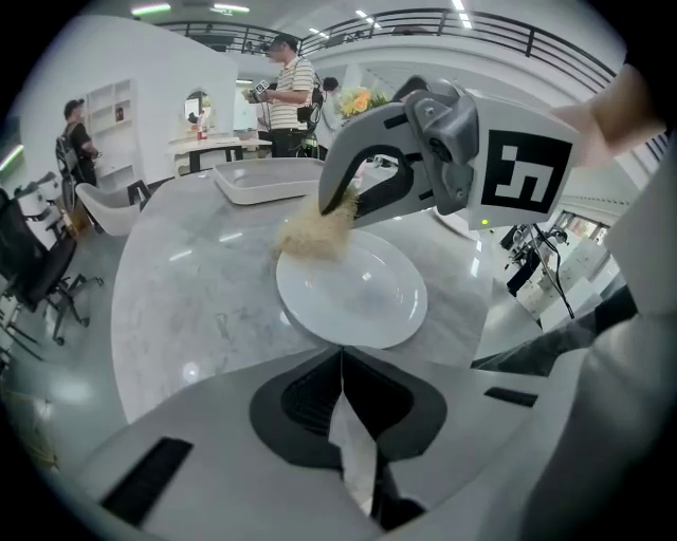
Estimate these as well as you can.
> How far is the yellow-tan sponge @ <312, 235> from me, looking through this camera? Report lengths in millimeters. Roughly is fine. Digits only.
136
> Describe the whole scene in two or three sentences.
A gripper holds a tan, sponge-like object over a white plate on a glossy, marbled table, with another gripper's jaws in the foreground. A pale tray sits at the far side of the table, near some orange and yellow flowers. Behind it is a bright room with people standing, chairs, shelves and a railed upper level.
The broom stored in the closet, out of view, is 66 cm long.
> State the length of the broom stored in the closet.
66 cm
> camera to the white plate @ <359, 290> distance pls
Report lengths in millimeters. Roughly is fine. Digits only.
145
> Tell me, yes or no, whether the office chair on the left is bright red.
No, it's black.
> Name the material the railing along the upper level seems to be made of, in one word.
Metal
